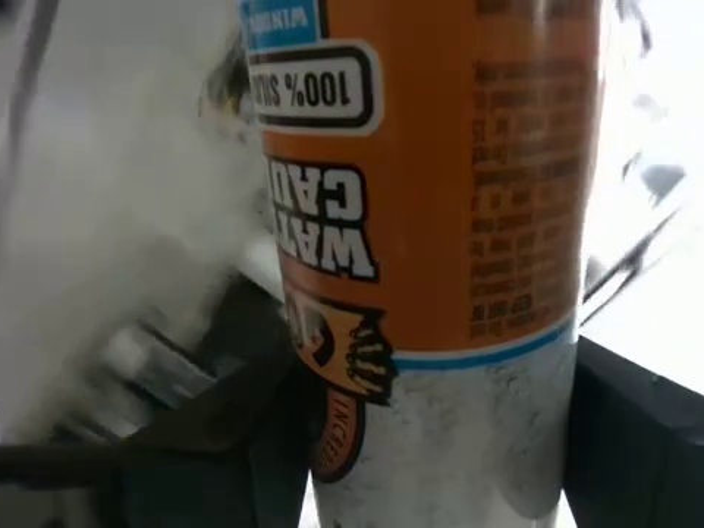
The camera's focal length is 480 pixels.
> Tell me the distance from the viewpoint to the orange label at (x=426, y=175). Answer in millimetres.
55 mm
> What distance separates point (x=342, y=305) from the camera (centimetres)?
6.5 cm
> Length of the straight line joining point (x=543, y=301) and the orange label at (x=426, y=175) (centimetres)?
2.5 cm
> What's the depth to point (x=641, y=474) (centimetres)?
6.1 cm
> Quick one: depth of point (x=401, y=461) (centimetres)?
6.9 cm
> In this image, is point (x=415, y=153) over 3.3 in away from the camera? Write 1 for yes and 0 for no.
0
